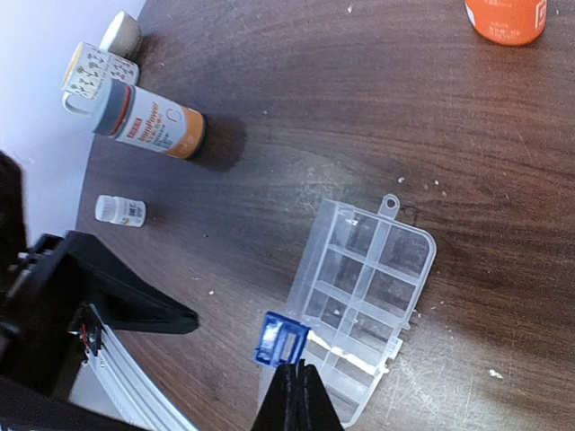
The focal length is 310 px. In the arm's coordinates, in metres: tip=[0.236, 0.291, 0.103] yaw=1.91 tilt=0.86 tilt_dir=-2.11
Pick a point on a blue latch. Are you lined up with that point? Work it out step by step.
Blue latch: pixel (284, 336)
Going straight down, the gripper lands at: (389, 332)
Gap right in the picture ≈ -0.019 m
Gap up in the picture ≈ 0.010 m
Picture right, in the arm's axes = (cos(yaw), sin(yaw)) = (cos(1.91), sin(1.91)) = (-0.333, 0.943)
Picture up, in the arm's axes = (-sin(yaw), cos(yaw)) = (-0.943, -0.333)
Move = gap right · picture right + gap up · picture up = -0.019 · (-0.333, 0.943) + 0.010 · (-0.943, -0.333) = (-0.003, -0.021) m
Target = tip + move = (0.236, 0.291) + (-0.003, -0.021) = (0.233, 0.270) m
Length of the move = √((-0.003)² + (-0.021)²) = 0.021 m
Lined up (within 0.02 m)? 0.021 ≥ 0.02, so no
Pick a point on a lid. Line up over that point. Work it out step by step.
Lid: pixel (112, 101)
Going straight down, the gripper lands at: (389, 332)
Gap right in the picture ≈ -0.165 m
Gap up in the picture ≈ 0.170 m
Picture right, in the arm's axes = (cos(yaw), sin(yaw)) = (cos(1.91), sin(1.91)) = (-0.333, 0.943)
Picture up, in the arm's axes = (-sin(yaw), cos(yaw)) = (-0.943, -0.333)
Move = gap right · picture right + gap up · picture up = -0.165 · (-0.333, 0.943) + 0.170 · (-0.943, -0.333) = (-0.105, -0.212) m
Target = tip + move = (0.236, 0.291) + (-0.105, -0.212) = (0.131, 0.079) m
Length of the move = √((-0.105)² + (-0.212)²) = 0.237 m
Lined up already (within 0.02 m)? 0.237 ≥ 0.02, so no
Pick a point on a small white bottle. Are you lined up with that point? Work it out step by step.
Small white bottle: pixel (117, 210)
Going straight down, the gripper lands at: (389, 332)
Gap right in the picture ≈ -0.284 m
Gap up in the picture ≈ 0.106 m
Picture right, in the arm's axes = (cos(yaw), sin(yaw)) = (cos(1.91), sin(1.91)) = (-0.333, 0.943)
Picture up, in the arm's axes = (-sin(yaw), cos(yaw)) = (-0.943, -0.333)
Move = gap right · picture right + gap up · picture up = -0.284 · (-0.333, 0.943) + 0.106 · (-0.943, -0.333) = (-0.005, -0.303) m
Target = tip + move = (0.236, 0.291) + (-0.005, -0.303) = (0.231, -0.012) m
Length of the move = √((-0.005)² + (-0.303)²) = 0.303 m
Lined up (within 0.02 m)? 0.303 ≥ 0.02, so no
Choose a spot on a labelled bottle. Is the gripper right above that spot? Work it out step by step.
Labelled bottle: pixel (509, 22)
Going straight down, the gripper lands at: (389, 332)
Gap right in the picture ≈ 0.102 m
Gap up in the picture ≈ 0.158 m
Picture right, in the arm's axes = (cos(yaw), sin(yaw)) = (cos(1.91), sin(1.91)) = (-0.333, 0.943)
Picture up, in the arm's axes = (-sin(yaw), cos(yaw)) = (-0.943, -0.333)
Move = gap right · picture right + gap up · picture up = 0.102 · (-0.333, 0.943) + 0.158 · (-0.943, -0.333) = (-0.183, 0.044) m
Target = tip + move = (0.236, 0.291) + (-0.183, 0.044) = (0.053, 0.335) m
Length of the move = √((-0.183)² + 0.044²) = 0.188 m
Lined up (within 0.02 m)? 0.188 ≥ 0.02, so no
